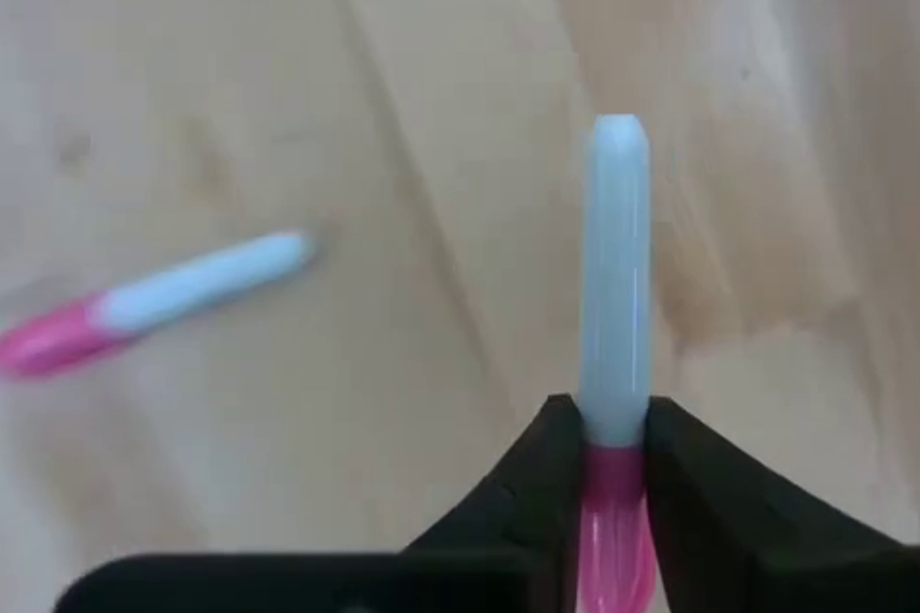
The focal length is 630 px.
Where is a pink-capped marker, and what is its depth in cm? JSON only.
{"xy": [95, 324], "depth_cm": 15.2}
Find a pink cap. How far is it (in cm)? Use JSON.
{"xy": [60, 338], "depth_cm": 15.2}
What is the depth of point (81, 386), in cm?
16.3
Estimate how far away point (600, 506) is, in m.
0.098
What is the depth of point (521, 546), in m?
0.059
